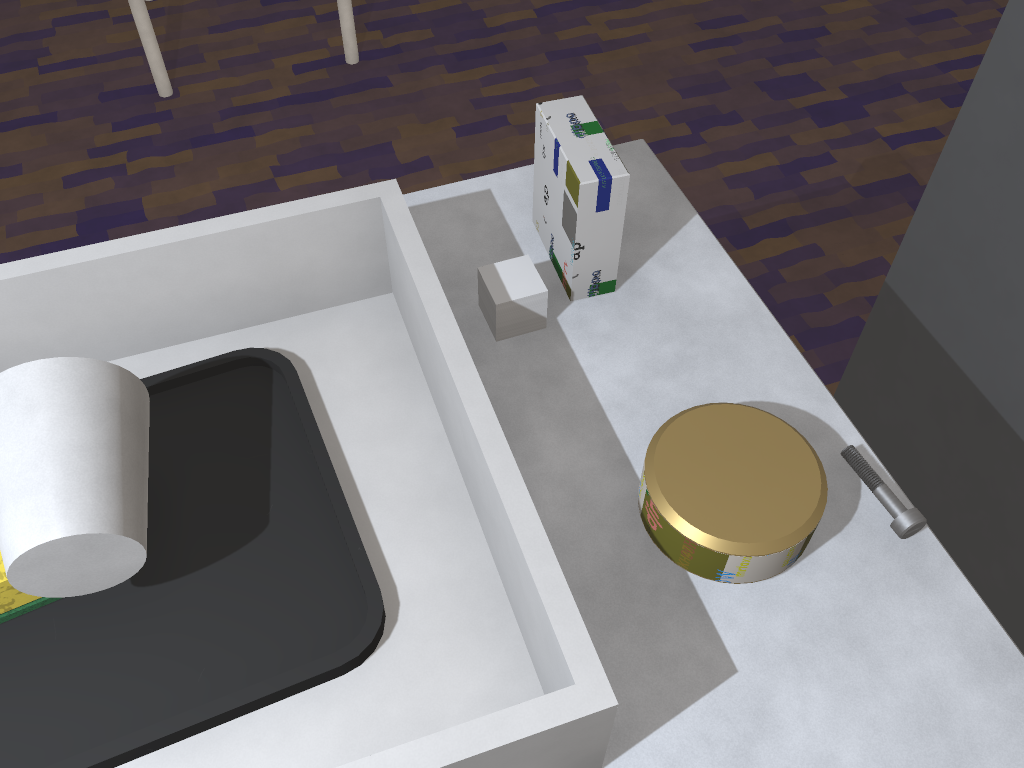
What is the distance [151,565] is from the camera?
0.440 meters

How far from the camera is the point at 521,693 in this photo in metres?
0.406

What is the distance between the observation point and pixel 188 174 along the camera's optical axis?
1742 millimetres

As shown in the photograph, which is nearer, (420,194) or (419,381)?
(419,381)

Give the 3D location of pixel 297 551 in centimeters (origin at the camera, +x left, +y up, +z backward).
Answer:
(10.1, -7.9, -44.5)

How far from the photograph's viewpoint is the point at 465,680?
16.13 inches

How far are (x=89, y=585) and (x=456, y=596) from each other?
0.510ft

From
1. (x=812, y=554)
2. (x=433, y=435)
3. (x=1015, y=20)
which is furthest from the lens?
(x=1015, y=20)

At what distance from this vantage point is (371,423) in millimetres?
495

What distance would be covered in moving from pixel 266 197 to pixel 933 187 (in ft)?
3.960

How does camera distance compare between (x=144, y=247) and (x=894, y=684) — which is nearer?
(x=894, y=684)

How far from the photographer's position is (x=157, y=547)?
1.462 ft

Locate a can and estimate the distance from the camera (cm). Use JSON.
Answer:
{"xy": [731, 492], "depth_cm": 43.2}

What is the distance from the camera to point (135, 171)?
174.7 cm

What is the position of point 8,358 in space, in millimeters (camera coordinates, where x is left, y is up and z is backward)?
(263, 13, -495)

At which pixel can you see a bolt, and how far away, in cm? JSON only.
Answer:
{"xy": [900, 514], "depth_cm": 45.0}

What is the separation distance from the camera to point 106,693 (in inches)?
15.83

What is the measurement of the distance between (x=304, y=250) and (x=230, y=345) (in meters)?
0.071

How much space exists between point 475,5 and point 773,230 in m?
0.909
